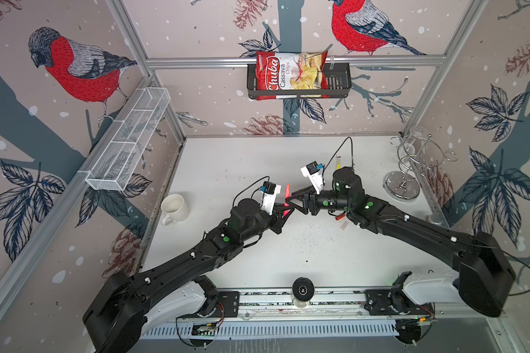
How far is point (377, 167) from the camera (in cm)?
109.9
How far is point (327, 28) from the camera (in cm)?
88.6
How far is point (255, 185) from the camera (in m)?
0.562
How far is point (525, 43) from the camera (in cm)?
63.0
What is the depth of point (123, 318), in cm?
38.8
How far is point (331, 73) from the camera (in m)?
0.947
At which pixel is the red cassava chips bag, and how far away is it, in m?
(275, 70), 0.891 m
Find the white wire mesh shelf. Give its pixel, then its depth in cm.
(114, 166), 71.7 cm
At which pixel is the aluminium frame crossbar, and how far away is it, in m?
(151, 62), 0.937 m
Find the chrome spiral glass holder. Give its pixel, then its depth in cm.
(421, 155), 114.1 cm
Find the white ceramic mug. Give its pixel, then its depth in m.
(175, 208), 0.886 m
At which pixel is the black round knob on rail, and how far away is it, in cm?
(303, 288), 67.2 cm
